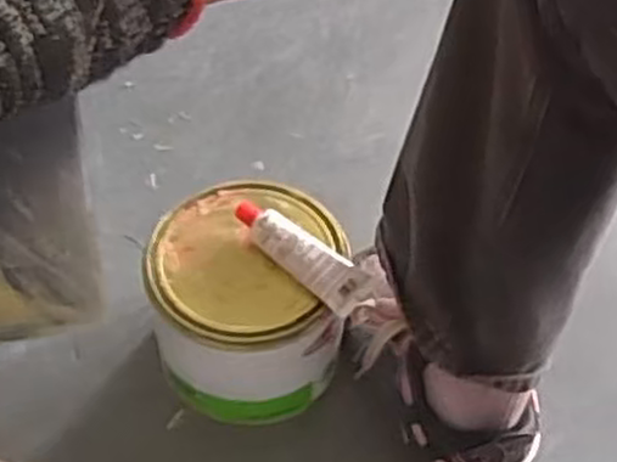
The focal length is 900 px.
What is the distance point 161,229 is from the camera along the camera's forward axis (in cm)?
73.3

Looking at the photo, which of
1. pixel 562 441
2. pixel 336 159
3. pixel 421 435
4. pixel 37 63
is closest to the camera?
pixel 37 63

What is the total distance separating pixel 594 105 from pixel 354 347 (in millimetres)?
326

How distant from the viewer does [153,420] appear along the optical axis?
76.2 centimetres

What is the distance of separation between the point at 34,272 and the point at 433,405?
486 millimetres

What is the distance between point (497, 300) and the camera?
0.631 metres

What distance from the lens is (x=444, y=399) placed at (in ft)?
2.235

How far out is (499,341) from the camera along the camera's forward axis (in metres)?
0.640

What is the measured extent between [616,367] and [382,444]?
22.9 cm

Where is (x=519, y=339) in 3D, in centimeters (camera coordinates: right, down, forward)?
(14.9, 7.7, 63.7)

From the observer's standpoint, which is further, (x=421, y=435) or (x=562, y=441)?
(x=562, y=441)

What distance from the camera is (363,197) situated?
0.962 metres

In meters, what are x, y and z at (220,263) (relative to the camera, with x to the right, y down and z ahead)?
(-0.069, 0.026, 0.714)

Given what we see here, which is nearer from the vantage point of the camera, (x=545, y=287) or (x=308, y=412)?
(x=545, y=287)

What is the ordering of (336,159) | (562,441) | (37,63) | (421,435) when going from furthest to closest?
(336,159)
(562,441)
(421,435)
(37,63)

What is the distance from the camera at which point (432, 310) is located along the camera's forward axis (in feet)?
2.106

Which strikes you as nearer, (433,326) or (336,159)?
(433,326)

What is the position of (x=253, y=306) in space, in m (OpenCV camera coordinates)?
(-0.042, 0.058, 0.689)

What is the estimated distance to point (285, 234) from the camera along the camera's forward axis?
707 mm

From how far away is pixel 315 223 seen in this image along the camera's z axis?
0.736 metres

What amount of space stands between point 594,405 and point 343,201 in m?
0.330

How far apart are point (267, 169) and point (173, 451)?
33.7 cm

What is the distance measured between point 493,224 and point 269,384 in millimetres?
236
